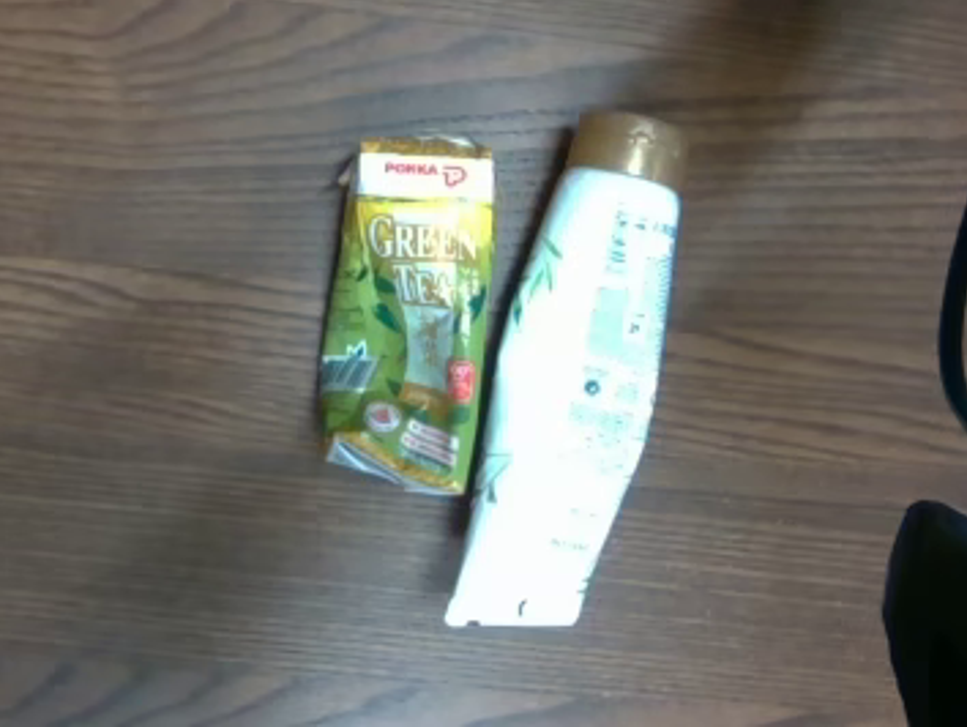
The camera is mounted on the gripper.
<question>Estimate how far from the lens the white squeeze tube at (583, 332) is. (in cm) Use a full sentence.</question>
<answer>In this image, the depth of the white squeeze tube at (583, 332) is roughly 35.1 centimetres.</answer>
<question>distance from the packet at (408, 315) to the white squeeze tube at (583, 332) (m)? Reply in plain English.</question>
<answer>Straight-line distance, the packet at (408, 315) to the white squeeze tube at (583, 332): 0.070 metres.</answer>
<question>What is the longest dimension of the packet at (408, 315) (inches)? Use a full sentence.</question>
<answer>End to end, the packet at (408, 315) spans about 5.1 inches.</answer>
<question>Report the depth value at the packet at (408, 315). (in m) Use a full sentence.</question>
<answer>The distance between the lens and the packet at (408, 315) is 0.340 metres.</answer>
